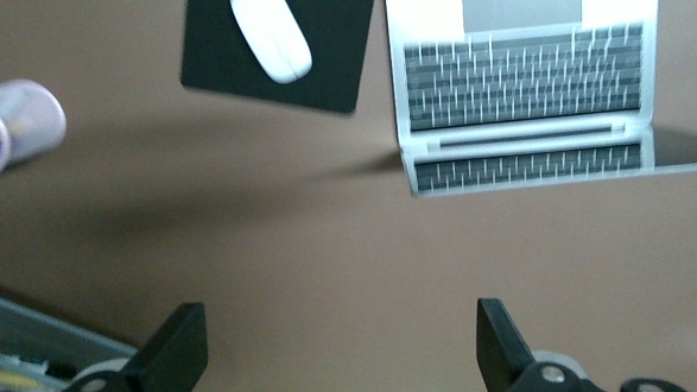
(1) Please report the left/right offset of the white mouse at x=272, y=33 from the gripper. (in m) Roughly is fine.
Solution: left 0.10 m
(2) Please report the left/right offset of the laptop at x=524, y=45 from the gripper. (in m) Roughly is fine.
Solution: right 0.18 m
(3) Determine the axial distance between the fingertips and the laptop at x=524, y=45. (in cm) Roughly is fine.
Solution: 37 cm
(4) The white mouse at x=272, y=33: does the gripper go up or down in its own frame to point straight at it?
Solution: up
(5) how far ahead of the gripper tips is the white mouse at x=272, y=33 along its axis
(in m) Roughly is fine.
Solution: 0.35 m
